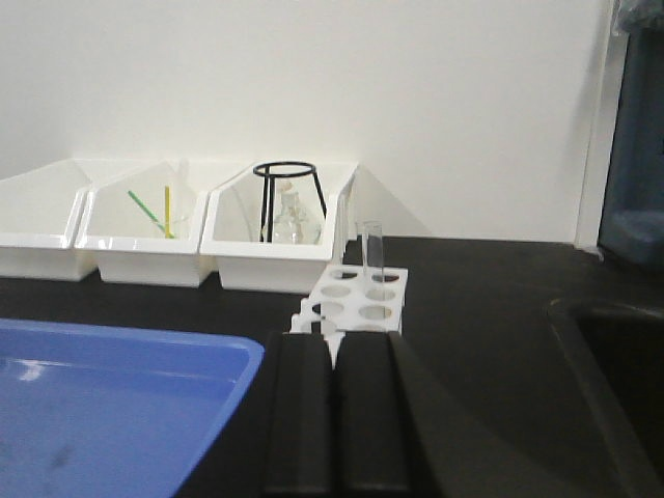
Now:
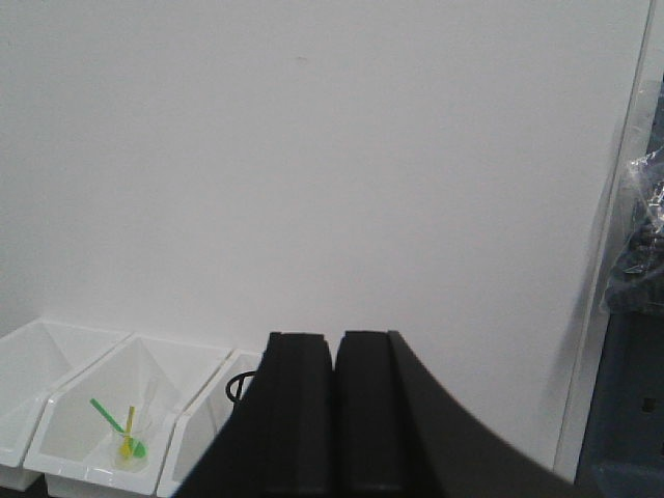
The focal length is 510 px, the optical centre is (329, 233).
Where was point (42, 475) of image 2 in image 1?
[94, 270]
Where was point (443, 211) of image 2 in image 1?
out of view
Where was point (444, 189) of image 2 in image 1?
out of view
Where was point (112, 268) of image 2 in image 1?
[129, 94]
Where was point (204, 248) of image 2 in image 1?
[215, 59]
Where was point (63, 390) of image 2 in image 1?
[101, 185]
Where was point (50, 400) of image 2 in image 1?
[90, 192]
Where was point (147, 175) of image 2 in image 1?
out of view
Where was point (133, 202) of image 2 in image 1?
[138, 20]
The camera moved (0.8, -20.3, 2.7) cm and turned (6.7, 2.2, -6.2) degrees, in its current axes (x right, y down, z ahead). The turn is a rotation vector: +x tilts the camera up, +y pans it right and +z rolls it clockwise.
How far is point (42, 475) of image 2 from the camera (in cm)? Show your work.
Match in image 1: (94, 270)
Lens distortion: small
With the camera's turn undone = (94, 270) rotated by (-6.7, -2.2, 6.2) degrees = (61, 304)
Parallax in y = 304 - 475 = -171 px
Pixels from centre = 304 - 233 = 71 px
Depth = (focal length · move down - pixels from centre · move ahead) / parallax = (510 · (-20.3) - 71 · 2.7) / (-171) = (-10353 - 191.7) / (-171) = -10544.7 / (-171) = 61.7 cm
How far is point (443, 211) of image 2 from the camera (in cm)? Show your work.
Match in image 1: out of view, so can't triangulate
Estimated depth ≈ 66.6 cm
